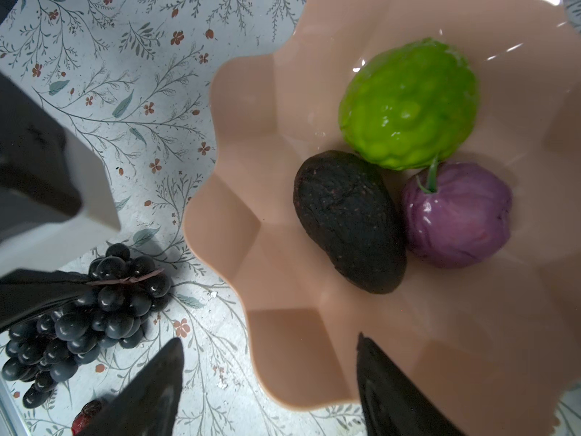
### In the camera image, if the gripper moves a little to the left, is it moving away from or toward the black avocado?
away from

### Measuring x from the photo's centre, increasing to the right, is the purple fruit located at column 456, row 217's horizontal error negative or positive?
positive

### With a dark bar growing down from the image's top, would the bumpy lime-green fruit located at column 408, row 106 stay uncovered longer than the black avocado?
no

### Reading the photo left to right like a line of English text, do you come to the bowl located at column 493, row 332 after or before the photo's centre?
after

### Treating the picture as a map oriented with south at the top, which is further south: the bumpy lime-green fruit located at column 408, row 106 or the purple fruit located at column 456, row 217?
the bumpy lime-green fruit

### Would the centre of the photo get closer to the bumpy lime-green fruit located at column 408, row 106 if the bumpy lime-green fruit located at column 408, row 106 were nudged slightly rightward?
no

